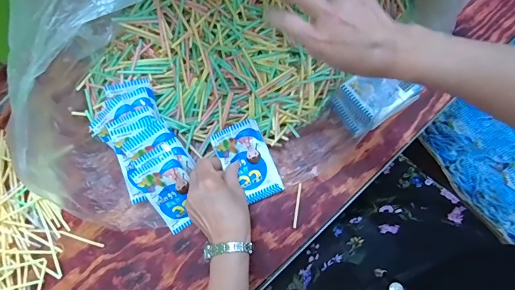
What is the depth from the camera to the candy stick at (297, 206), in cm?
48.3
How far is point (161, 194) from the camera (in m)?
0.47
